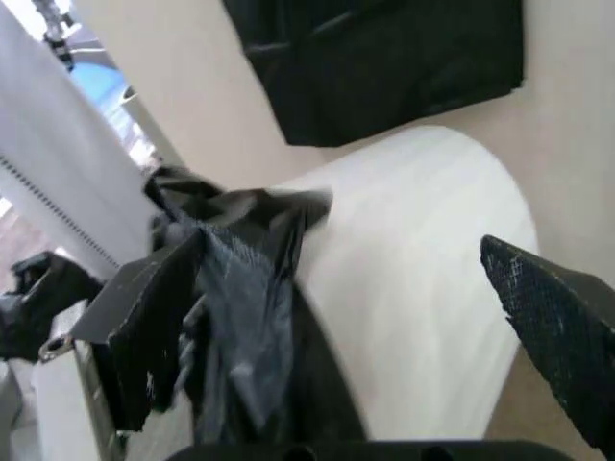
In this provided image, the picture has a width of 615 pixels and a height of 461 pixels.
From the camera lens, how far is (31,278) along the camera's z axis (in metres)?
1.16

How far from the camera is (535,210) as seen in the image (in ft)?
1.40
